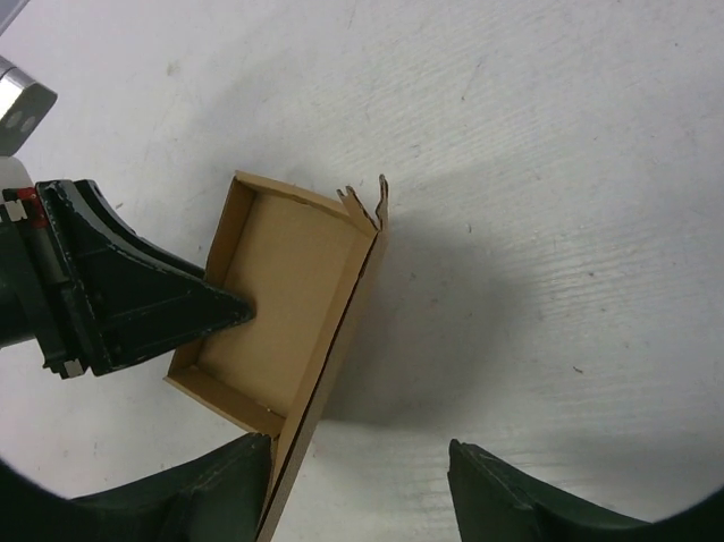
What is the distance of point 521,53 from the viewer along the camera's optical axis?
206 mm

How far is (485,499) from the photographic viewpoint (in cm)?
9.8

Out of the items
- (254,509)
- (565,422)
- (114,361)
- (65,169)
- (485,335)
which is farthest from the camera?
(65,169)

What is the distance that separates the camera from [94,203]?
25.1 centimetres

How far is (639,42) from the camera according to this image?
0.179 m

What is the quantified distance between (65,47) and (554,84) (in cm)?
53.0

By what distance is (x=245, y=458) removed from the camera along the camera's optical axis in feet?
0.333

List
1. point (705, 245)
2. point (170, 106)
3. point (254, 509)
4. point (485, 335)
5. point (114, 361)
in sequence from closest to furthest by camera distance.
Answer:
point (254, 509) → point (705, 245) → point (485, 335) → point (114, 361) → point (170, 106)

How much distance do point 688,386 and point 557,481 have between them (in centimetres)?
6.3

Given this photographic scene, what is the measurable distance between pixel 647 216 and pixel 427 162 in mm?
101

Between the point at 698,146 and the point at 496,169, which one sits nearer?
the point at 698,146

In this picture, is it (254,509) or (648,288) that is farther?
(648,288)

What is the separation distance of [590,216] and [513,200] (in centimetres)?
3.3

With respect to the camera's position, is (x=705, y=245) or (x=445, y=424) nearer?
(x=705, y=245)

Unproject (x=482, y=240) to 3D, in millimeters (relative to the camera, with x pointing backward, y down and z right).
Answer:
(-209, -14, 56)

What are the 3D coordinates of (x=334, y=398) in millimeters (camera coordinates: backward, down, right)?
(-248, 71, -15)

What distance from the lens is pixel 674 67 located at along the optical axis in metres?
0.172

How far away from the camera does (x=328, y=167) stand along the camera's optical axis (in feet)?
0.866

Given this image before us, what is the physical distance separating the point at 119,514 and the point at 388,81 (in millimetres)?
236

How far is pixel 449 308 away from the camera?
0.704ft

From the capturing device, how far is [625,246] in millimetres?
176

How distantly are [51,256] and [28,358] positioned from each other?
0.348 m

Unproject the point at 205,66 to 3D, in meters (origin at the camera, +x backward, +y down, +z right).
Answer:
(-0.339, -0.157, -0.120)
